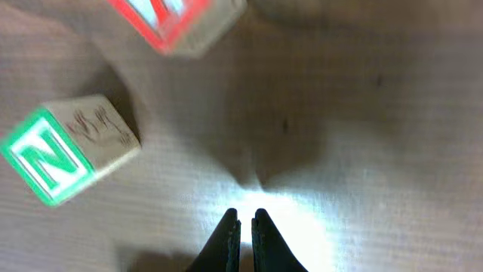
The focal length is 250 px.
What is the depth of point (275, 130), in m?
0.101
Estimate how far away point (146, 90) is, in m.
0.106
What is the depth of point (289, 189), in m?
0.107
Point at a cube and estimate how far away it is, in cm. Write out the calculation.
Location: (72, 142)
Endpoints: (41, 105), (93, 180)
Apparent size = √((93 - 41)² + (180 - 105)²) = 91 px
Real size ≈ 3.1 cm
Depth = focal length · real size / apparent size = 250 · 3.1 / 91 = 8.5 cm
